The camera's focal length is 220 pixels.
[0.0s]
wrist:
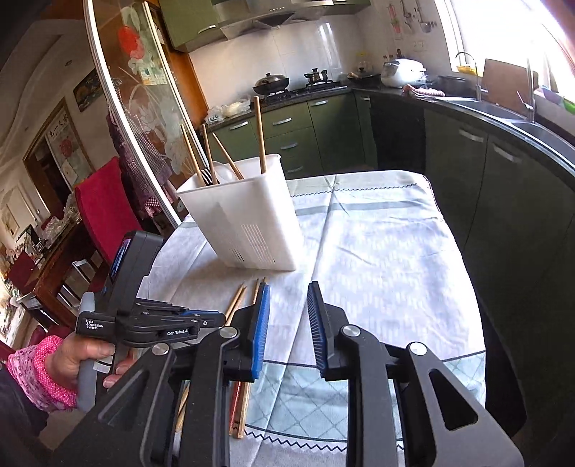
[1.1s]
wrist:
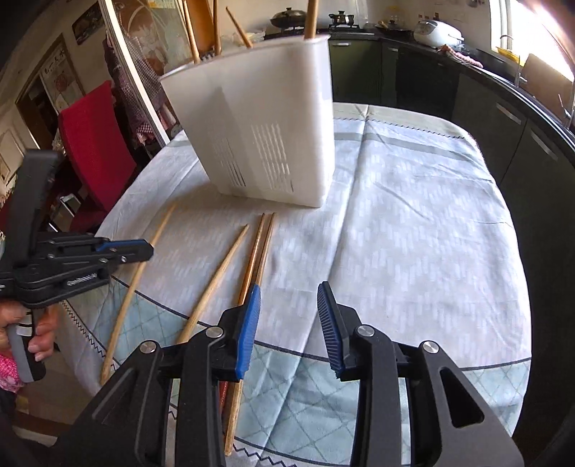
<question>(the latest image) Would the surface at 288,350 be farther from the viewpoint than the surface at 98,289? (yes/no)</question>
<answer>no</answer>
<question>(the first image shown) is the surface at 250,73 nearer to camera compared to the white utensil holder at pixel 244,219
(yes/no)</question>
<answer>no</answer>
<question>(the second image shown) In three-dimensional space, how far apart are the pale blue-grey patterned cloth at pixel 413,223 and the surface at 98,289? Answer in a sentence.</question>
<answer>Going straight from the pale blue-grey patterned cloth at pixel 413,223 to the surface at 98,289 covers 381 mm.</answer>
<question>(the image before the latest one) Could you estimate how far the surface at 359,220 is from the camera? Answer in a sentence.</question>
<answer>Seen from the camera, the surface at 359,220 lies at a depth of 362 mm.</answer>
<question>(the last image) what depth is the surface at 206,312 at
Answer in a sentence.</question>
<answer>The surface at 206,312 lies at roughly 176 mm from the camera.</answer>
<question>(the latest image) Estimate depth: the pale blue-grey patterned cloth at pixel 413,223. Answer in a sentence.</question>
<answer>The distance between the camera and the pale blue-grey patterned cloth at pixel 413,223 comes out to 190 mm.</answer>
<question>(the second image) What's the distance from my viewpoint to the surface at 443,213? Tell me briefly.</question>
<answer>The surface at 443,213 sits 189 mm from the camera.</answer>
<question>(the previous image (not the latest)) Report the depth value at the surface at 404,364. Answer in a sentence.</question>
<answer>Measured from the camera, the surface at 404,364 is 64 mm away.</answer>
